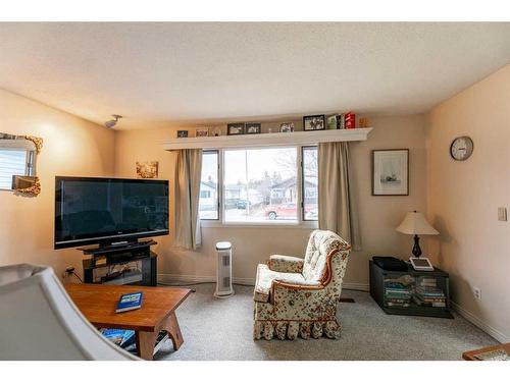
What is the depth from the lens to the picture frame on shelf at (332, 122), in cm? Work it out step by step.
Edge pixels: (332, 114), (332, 129)
Real size parallel to the image plane ≈ 20.0 cm
Size in pixels = 129 − 114 = 15 px
Focal length ≈ 220 px
Distance = focal length × real size ÷ size in pixels = 220 × 20.0 ÷ 15 = 293.3 cm
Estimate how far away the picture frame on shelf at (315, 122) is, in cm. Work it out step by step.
Edge pixels: (302, 122), (325, 122)
Real size parallel to the image plane ≈ 30.5 cm
Size in pixels = 325 − 302 = 23 px
Distance = focal length × real size ÷ size in pixels = 220 × 30.5 ÷ 23 = 291.7 cm
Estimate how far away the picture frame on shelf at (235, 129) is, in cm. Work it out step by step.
Edge pixels: (226, 129), (244, 129)
Real size parallel to the image plane ≈ 25.5 cm
Size in pixels = 244 − 226 = 18 px
Distance = focal length × real size ÷ size in pixels = 220 × 25.5 ÷ 18 = 311.7 cm
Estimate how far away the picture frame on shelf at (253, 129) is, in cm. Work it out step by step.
Edge pixels: (245, 128), (261, 128)
Real size parallel to the image plane ≈ 23.2 cm
Size in pixels = 261 − 245 = 16 px
Distance = focal length × real size ÷ size in pixels = 220 × 23.2 ÷ 16 = 319.0 cm
